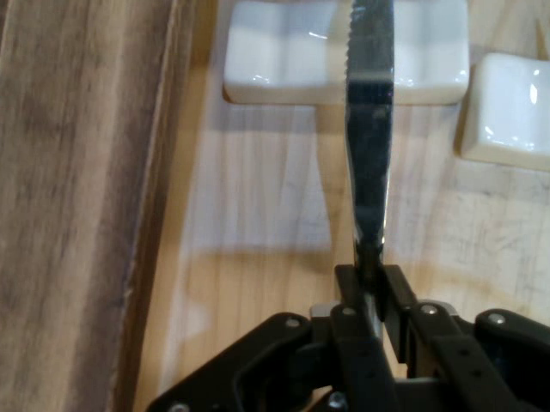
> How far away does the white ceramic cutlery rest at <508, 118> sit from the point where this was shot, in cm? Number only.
21.3
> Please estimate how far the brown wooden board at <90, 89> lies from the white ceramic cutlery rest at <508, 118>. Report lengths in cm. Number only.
16.2
